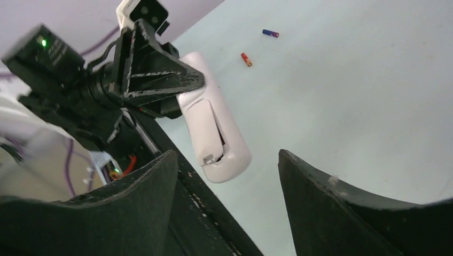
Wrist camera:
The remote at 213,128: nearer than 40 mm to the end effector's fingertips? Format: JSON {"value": false}
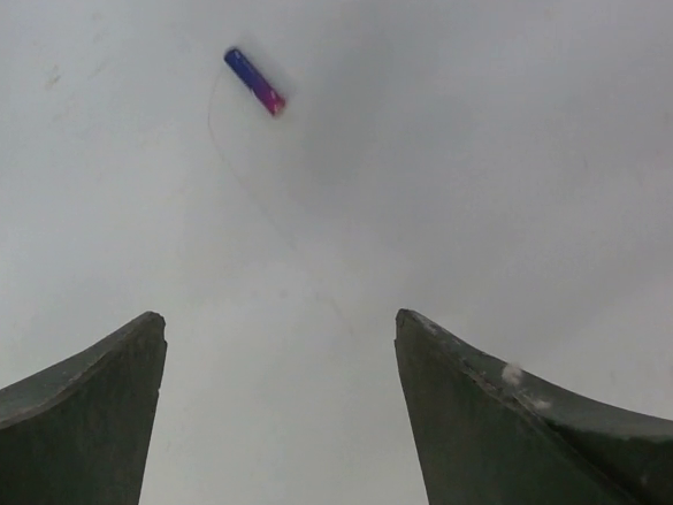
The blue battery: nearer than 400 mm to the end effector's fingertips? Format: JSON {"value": true}
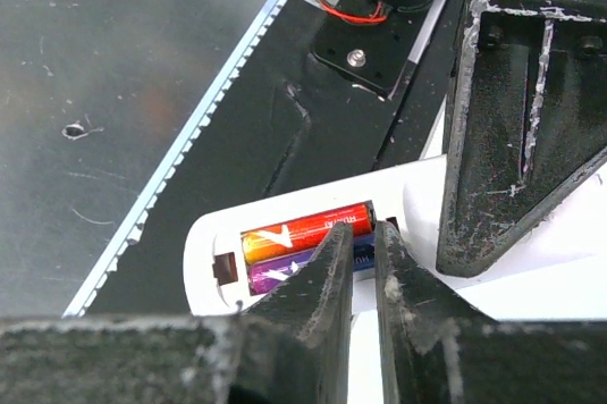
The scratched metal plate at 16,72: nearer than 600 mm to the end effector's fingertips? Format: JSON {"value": true}
